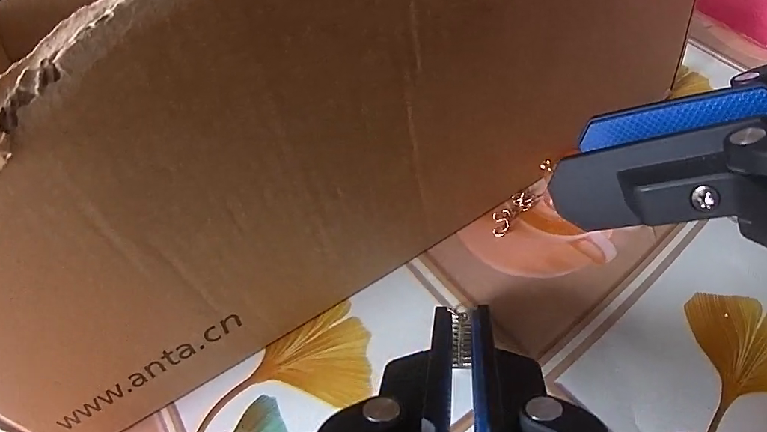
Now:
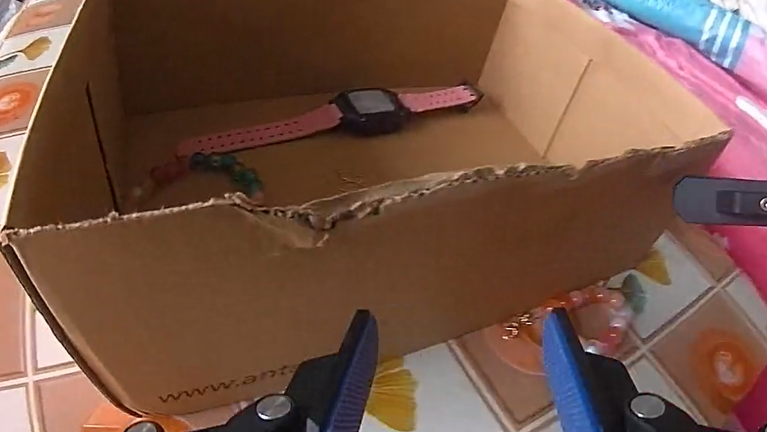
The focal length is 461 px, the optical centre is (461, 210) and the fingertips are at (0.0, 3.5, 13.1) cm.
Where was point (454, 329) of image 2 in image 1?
[408, 238]
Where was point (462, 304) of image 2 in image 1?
[394, 194]
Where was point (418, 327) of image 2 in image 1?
[331, 253]
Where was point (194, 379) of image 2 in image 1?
[77, 394]
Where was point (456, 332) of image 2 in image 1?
[418, 245]
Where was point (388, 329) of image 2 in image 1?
[283, 263]
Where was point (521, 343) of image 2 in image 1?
[516, 236]
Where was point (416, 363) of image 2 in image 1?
[366, 305]
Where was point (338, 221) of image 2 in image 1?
[15, 110]
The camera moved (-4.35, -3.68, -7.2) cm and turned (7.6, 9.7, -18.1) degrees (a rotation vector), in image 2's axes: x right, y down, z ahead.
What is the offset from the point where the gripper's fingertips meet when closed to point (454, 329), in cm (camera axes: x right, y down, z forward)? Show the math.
Same point in image 1: (408, 238)
Lens distortion: small
Without the rotation = (408, 238) rotated by (-7.6, -9.7, 18.1) degrees = (310, 270)
Shift in x = 310 - 454 = -144 px
Pixels from centre = 310 - 461 = -151 px
Depth = (focal length * move right - pixels from centre * move ahead) / shift = (461 * (-4.35) - (-151) * (-7.2)) / (-144) = (-2005.35 - 1087.2) / (-144) = -3092.55 / (-144) = 21.5 cm
Right of the camera ~ -0.3 cm
Down from the camera ~ 5.7 cm
From the fingertips = (right, down, depth) - fingertips = (-0.3, 5.7, 21.5) - (0.0, 3.5, 13.1) = (-0.3, 2.2, 8.4) cm
If I closed now, would that point be between the fingertips? no
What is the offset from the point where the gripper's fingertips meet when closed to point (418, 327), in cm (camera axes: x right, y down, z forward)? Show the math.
Same point in image 1: (331, 253)
Lens distortion: small
Without the rotation = (331, 253) rotated by (-7.6, -9.7, 18.1) degrees = (222, 260)
Shift in x = 222 - 418 = -196 px
Pixels from centre = 222 - 461 = -239 px
Depth = (focal length * move right - pixels from centre * move ahead) / shift = (461 * (-4.35) - (-239) * (-7.2)) / (-196) = (-2005.35 - 1720.8) / (-196) = -3726.15 / (-196) = 19.0 cm
Right of the camera = (x - centre x) * depth / focal length = (418 - 461) * 19.0 / 461 = -1.8 cm
Down from the camera = (y - centre y) * depth / focal length = (327 - 210) * 19.0 / 461 = 4.8 cm
From the fingertips = (right, down, depth) - fingertips = (-1.8, 4.8, 19.0) - (0.0, 3.5, 13.1) = (-1.8, 1.3, 5.9) cm
If I closed now, would that point be between the fingertips? no
